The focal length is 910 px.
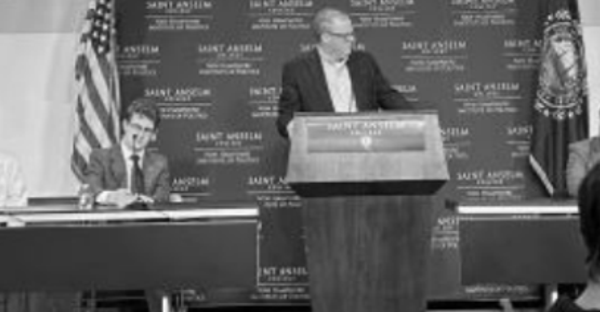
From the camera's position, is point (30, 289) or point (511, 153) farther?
point (511, 153)

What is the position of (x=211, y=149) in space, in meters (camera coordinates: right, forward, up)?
(-0.52, 5.33, 0.04)

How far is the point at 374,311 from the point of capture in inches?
147

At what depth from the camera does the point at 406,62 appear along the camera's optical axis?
5351mm

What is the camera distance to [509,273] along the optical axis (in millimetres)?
3883

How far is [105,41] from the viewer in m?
5.22

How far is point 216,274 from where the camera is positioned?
152 inches

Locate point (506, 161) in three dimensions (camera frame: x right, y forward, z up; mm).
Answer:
(1217, 5291, -30)

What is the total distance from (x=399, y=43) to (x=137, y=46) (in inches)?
60.2

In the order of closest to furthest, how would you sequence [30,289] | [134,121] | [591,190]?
[591,190], [30,289], [134,121]

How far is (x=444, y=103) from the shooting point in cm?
533

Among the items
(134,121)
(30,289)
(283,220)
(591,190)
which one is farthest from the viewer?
(283,220)

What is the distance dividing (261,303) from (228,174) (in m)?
0.78

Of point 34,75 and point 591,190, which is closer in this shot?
point 591,190

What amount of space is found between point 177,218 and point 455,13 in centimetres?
233

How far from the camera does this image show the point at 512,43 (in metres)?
5.32

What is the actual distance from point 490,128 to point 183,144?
5.91 ft

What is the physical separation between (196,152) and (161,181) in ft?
2.39

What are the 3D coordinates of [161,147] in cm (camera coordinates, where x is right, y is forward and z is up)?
(-80, 530, 5)

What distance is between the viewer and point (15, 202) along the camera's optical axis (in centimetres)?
456

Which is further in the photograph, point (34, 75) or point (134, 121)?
point (34, 75)

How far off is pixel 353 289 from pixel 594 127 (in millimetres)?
2369

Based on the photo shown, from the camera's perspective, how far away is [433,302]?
5379mm
